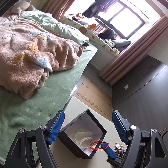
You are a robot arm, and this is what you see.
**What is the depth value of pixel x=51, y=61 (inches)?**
around 11.6 inches

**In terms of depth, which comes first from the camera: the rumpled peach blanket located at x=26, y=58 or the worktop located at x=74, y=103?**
the rumpled peach blanket

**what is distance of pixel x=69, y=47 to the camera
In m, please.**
around 0.398 metres

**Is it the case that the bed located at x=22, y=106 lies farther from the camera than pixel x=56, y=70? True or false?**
false

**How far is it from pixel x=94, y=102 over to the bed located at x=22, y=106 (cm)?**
around 100.7 centimetres

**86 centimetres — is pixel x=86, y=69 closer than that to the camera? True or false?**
false

